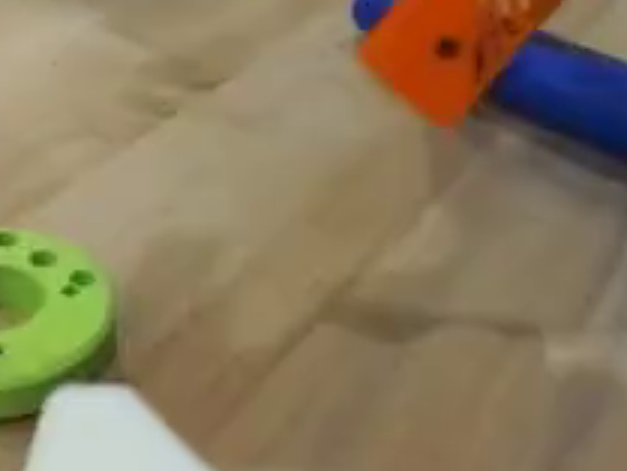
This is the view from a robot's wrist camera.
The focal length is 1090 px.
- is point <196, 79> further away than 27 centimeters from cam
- Yes
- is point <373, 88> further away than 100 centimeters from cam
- No
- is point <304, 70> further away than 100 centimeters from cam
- No
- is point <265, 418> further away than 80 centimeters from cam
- No
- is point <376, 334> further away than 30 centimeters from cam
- Yes
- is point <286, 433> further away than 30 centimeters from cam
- Yes
